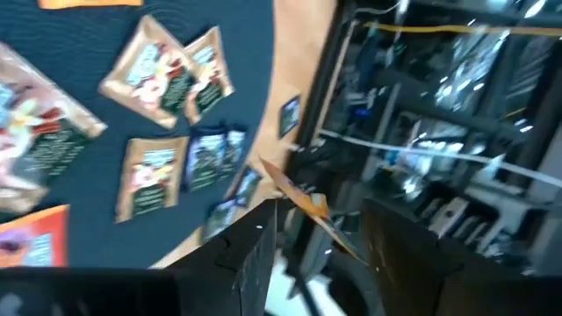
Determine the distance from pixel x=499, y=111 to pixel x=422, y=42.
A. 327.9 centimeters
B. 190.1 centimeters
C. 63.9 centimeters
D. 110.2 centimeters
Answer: D
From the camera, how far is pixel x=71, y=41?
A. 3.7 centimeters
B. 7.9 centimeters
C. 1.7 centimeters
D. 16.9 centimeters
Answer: D
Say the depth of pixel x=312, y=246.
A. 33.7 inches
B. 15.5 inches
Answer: A
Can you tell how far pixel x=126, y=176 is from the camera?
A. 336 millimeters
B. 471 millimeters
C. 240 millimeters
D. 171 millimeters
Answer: C
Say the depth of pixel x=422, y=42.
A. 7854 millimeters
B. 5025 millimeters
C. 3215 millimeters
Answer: C
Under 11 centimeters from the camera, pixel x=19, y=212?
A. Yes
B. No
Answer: B
